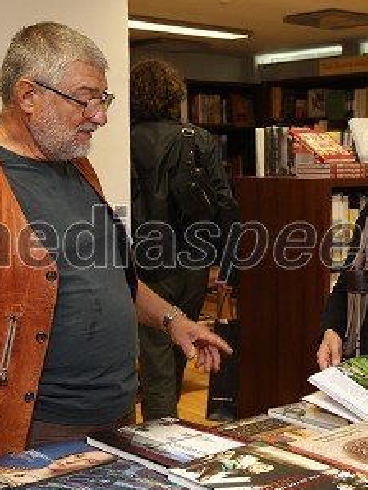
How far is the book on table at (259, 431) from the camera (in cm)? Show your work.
Edge pixels: (219, 424), (314, 434)
True span ≈ 16.9 cm
Apparent span = sqrt((314 - 219)^2 + (434 - 424)^2) = 96 px
Focal length ≈ 810 px
Distance from the camera = focal length * true span / apparent span = 810 * 16.9 / 96 = 142.6 cm
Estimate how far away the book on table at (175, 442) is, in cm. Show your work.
Edge pixels: (87, 439), (244, 444)
True span ≈ 25.9 cm
Apparent span = sqrt((244 - 87)^2 + (444 - 439)^2) = 157 px
Distance from the camera = focal length * true span / apparent span = 810 * 25.9 / 157 = 133.6 cm
